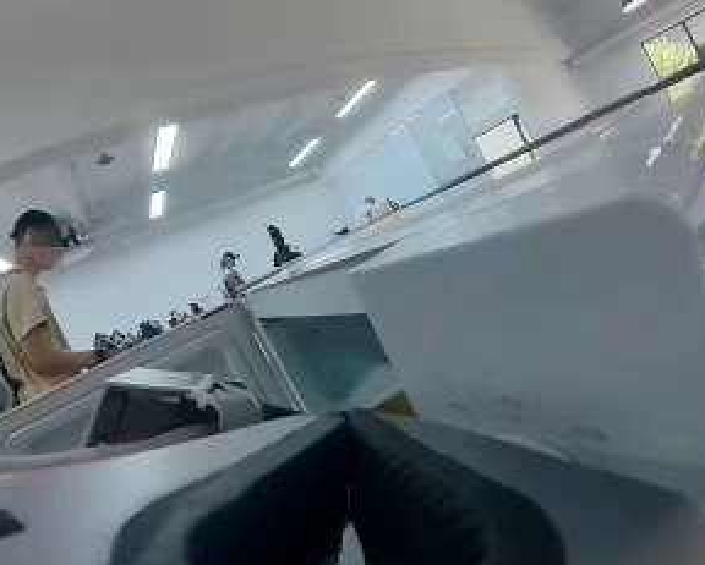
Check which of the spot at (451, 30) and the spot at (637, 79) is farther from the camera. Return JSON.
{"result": "spot at (637, 79)"}
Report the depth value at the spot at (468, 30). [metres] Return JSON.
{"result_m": 3.22}
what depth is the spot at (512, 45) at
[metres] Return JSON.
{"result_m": 3.55}
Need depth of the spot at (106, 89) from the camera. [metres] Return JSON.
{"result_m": 1.71}
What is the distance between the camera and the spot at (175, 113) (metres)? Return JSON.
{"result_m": 1.96}
